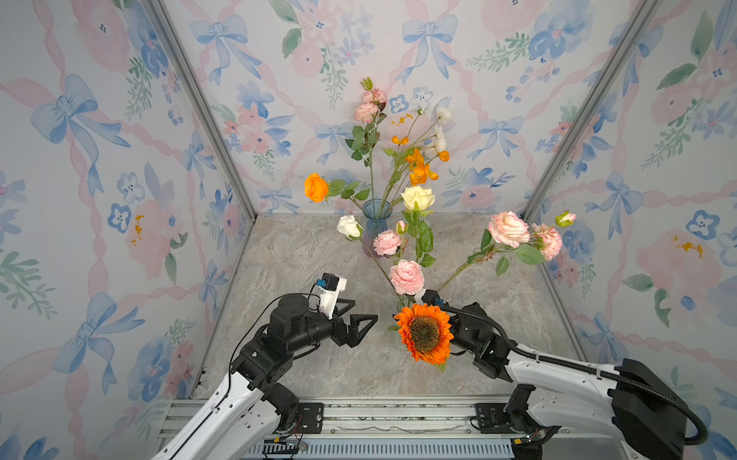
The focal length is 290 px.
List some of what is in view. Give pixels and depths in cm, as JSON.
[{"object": "large orange ranunculus stem", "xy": [317, 188], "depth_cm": 71.9}, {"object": "orange poppy flower stem", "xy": [416, 171], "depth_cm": 83.1}, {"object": "white flower stem", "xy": [433, 137], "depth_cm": 88.5}, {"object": "pink rose flower stem", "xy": [363, 136], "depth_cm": 87.8}]
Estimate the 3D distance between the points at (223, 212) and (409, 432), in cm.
93.9
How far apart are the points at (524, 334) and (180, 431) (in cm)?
90.7
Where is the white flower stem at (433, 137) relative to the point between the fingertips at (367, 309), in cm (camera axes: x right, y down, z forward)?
20.2, -48.6, 20.0
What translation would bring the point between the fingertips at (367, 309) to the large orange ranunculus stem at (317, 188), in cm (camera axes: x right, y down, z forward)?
-12.6, -29.6, 3.4
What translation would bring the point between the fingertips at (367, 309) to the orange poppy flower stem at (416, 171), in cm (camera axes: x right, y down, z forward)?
14.0, -36.7, 14.6
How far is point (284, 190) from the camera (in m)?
1.167
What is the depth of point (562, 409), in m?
0.573
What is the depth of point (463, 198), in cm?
120.6
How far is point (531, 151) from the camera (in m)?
1.042
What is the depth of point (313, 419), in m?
0.747
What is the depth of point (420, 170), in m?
0.832
